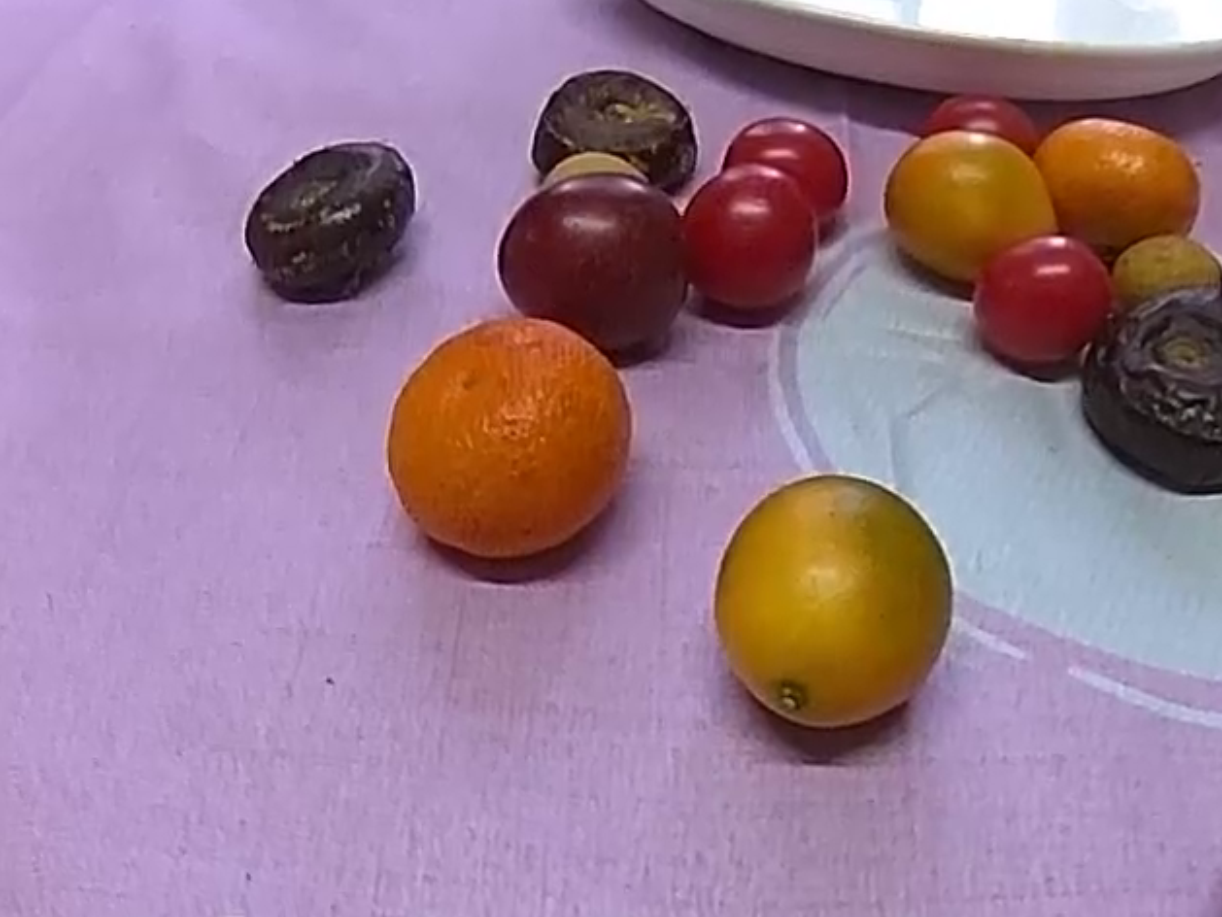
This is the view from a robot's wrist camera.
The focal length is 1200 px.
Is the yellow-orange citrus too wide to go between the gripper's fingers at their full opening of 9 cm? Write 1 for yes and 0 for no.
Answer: 0
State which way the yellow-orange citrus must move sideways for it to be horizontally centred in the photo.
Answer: left
